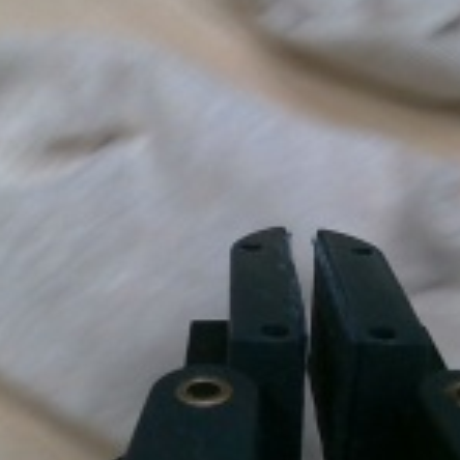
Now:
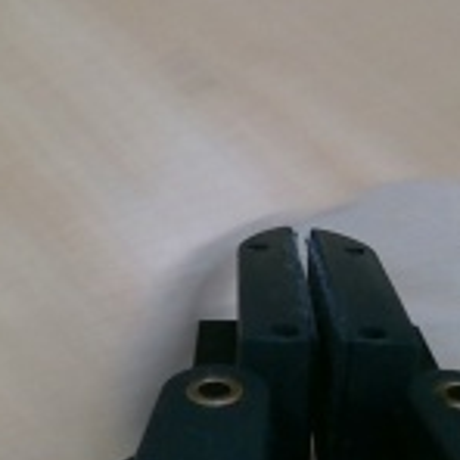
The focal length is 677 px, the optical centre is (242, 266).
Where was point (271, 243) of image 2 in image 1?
on the gripper
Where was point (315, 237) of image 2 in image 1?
on the gripper
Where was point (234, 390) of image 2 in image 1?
on the gripper
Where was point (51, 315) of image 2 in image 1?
out of view
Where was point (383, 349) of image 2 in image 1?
on the gripper
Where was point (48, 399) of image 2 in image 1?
out of view
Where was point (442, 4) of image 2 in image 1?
out of view
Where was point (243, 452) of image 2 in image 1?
on the gripper
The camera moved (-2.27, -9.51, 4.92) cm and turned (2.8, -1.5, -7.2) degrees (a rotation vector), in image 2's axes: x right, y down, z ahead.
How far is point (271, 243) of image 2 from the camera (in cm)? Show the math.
Match in image 1: it moves with the camera, so can't triangulate
Depth by eye: about 10.2 cm
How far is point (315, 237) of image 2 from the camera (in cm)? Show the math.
Match in image 1: it moves with the camera, so can't triangulate
Depth by eye: about 10.3 cm
